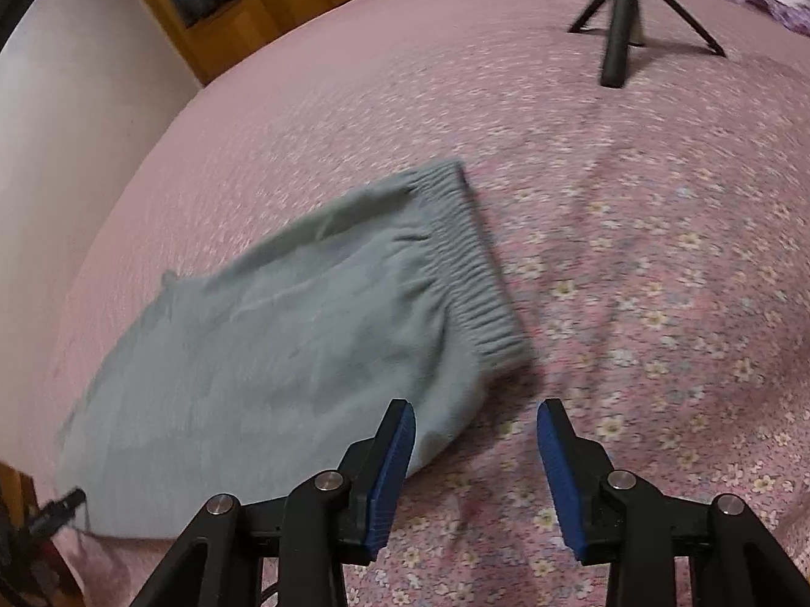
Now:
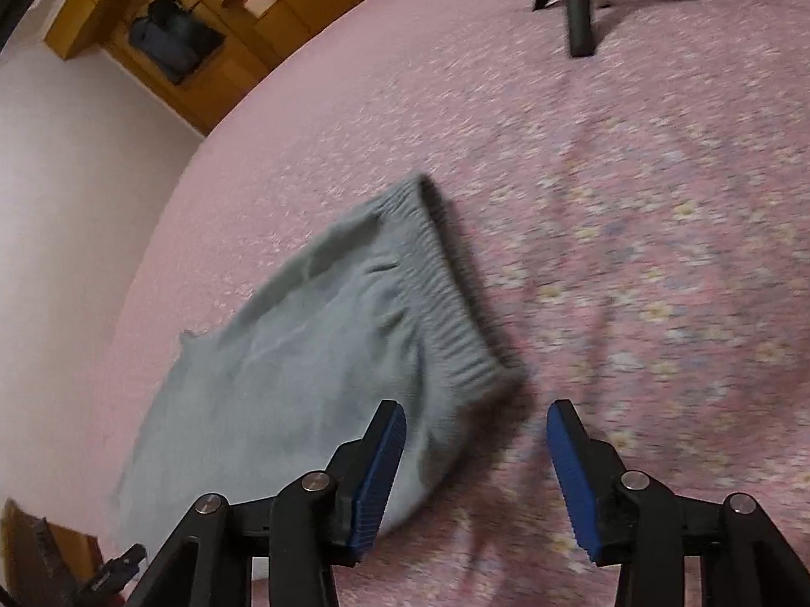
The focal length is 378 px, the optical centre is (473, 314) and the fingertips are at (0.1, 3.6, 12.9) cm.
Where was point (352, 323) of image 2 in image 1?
[370, 286]
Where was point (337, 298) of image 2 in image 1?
[348, 261]
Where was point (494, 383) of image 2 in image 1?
[519, 354]
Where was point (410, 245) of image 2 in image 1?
[445, 221]
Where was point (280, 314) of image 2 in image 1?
[283, 267]
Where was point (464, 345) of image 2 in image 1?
[495, 318]
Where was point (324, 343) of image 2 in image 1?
[335, 302]
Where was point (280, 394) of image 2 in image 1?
[272, 346]
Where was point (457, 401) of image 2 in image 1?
[483, 367]
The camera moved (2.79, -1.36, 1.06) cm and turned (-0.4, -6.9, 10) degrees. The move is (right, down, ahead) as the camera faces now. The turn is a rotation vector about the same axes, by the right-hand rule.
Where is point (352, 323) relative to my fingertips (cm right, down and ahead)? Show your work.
In image 1: (370, 286)
Lens distortion: small
Corrected for the turn = (370, 286) rotated by (0.4, 6.9, -10) degrees = (414, 298)
Parallax in x = 414 - 352 = 62 px
Pixels from centre = 414 - 473 = -59 px
Depth = (focal length * move right - pixels from centre * move ahead) / parallax = (378 * 2.79 - (-59) * 1.06) / 62 = (1054.62 - (-62.54)) / 62 = 1117.16 / 62 = 18.0 cm
Right of the camera ≈ -5.9 cm
Down from the camera ≈ 0.5 cm
Offset = (right, down, depth) - fingertips = (-5.9, 0.5, 18.0) - (0.1, 3.6, 12.9) = (-6.0, -3.1, 5.1) cm
Between the fingers? no
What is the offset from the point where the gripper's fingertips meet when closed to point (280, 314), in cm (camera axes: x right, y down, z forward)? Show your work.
In image 1: (283, 267)
Lens distortion: significant, but it mostly cancels in the depth
Corrected for the turn = (283, 267) rotated by (0.4, 6.9, -10) degrees = (332, 295)
Parallax in x = 332 - 280 = 52 px
Pixels from centre = 332 - 473 = -141 px
Depth = (focal length * move right - pixels from centre * move ahead) / parallax = (378 * 2.79 - (-141) * 1.06) / 52 = (1054.62 - (-149.46)) / 52 = 1204.08 / 52 = 23.2 cm
Right of the camera ≈ -13.1 cm
Down from the camera ≈ 0.0 cm
Offset = (right, down, depth) - fingertips = (-13.1, 0.0, 23.2) - (0.1, 3.6, 12.9) = (-13.2, -3.6, 10.3) cm
Between the fingers? no
